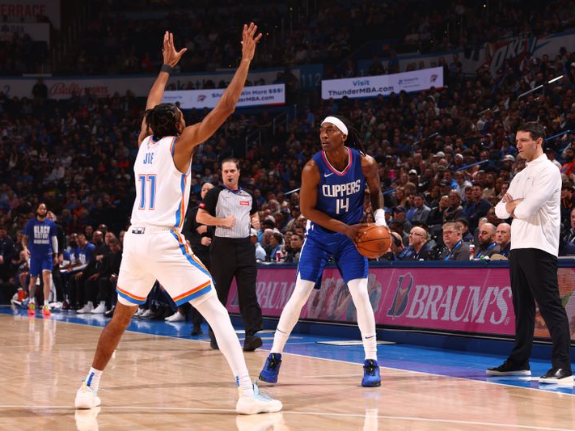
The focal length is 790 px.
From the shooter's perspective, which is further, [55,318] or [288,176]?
[288,176]

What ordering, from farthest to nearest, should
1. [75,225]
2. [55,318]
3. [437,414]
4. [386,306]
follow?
[75,225], [55,318], [386,306], [437,414]

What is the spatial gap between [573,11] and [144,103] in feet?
57.7

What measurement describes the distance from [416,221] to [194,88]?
18856 millimetres

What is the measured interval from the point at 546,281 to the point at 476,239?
5066mm

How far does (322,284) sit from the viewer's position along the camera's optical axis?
41.3 feet

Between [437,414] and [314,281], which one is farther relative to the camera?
[314,281]

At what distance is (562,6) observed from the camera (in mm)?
24795

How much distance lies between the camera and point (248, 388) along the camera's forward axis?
5.66 metres

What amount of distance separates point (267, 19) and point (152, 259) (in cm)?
3044

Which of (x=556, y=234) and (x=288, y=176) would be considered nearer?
(x=556, y=234)

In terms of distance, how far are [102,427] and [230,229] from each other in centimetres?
527

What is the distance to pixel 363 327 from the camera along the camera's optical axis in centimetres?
700

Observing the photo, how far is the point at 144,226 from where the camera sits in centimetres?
571

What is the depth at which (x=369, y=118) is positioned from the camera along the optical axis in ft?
84.9

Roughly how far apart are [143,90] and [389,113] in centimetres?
1244

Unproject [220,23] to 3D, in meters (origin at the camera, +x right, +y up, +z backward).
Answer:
(-3.00, 8.56, -35.19)

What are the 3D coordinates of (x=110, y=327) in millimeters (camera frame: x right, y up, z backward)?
(-1336, -842, -5934)

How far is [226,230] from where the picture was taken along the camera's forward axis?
10361 millimetres

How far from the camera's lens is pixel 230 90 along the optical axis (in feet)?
17.9

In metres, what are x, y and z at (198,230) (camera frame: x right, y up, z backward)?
(-1.29, -0.21, -11.41)

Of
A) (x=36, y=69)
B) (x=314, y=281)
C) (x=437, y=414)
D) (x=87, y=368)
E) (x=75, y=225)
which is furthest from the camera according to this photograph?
(x=36, y=69)

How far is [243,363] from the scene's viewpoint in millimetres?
5697
